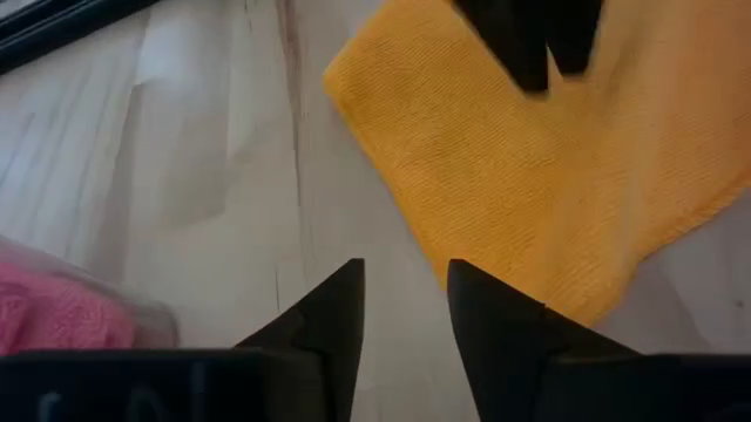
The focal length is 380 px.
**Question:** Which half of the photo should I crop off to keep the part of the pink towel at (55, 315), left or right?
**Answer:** Right.

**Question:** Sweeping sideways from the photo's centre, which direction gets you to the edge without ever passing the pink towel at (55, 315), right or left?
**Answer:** Right.

